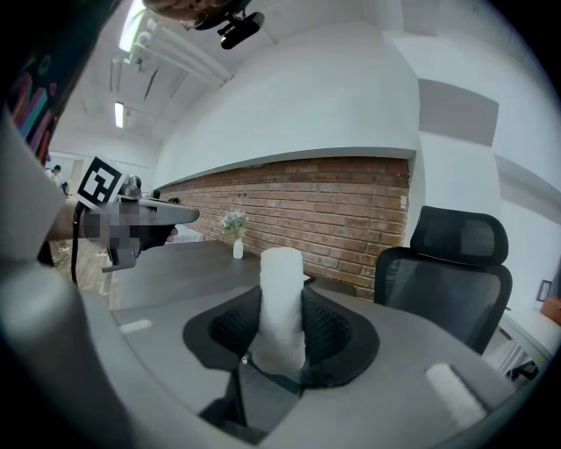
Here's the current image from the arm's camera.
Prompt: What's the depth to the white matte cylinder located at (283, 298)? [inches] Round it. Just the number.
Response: 4

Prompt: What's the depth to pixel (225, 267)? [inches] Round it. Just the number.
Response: 25

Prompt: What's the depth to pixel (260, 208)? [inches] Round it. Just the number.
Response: 36

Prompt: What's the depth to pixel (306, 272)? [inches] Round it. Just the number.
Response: 28

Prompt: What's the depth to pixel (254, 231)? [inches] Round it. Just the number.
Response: 37

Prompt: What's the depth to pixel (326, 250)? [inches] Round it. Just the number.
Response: 27

